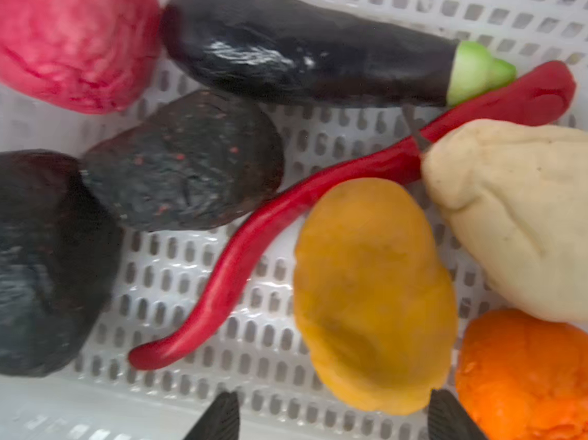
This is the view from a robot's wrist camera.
To reach the avocado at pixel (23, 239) in this image, which way should the red chili go vertically?
down

From the camera's view, does the red chili sit to the right or to the left of the avocado?
right

Going by the image alone, is the dark eggplant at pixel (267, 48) on the right or the left of the red chili?
left

If you start at the avocado and move toward the dark eggplant in the picture, do you go down or up?
up

Does moving the gripper forward 4 centimetres result in the fingertips passing the dark eggplant? Reply YES or NO.
NO.

